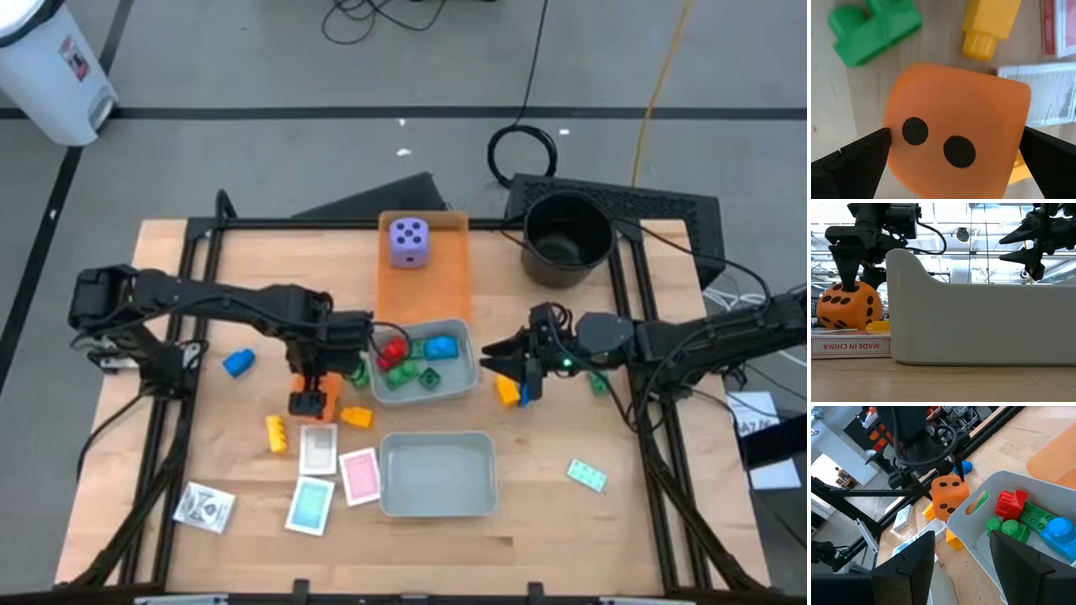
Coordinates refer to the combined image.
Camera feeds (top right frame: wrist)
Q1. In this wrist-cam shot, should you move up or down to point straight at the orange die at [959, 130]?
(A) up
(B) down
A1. A

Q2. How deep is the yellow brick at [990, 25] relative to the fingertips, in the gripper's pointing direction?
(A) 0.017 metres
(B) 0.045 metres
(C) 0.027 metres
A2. B

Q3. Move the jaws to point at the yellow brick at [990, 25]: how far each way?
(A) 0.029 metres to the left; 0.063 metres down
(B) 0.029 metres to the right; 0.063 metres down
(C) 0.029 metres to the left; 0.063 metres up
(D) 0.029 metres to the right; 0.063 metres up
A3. D

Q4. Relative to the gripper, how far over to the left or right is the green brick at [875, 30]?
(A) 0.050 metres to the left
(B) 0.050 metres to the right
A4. A

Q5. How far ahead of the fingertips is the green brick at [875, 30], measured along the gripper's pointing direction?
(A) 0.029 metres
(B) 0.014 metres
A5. A

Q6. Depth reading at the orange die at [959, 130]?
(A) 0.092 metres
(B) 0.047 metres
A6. A

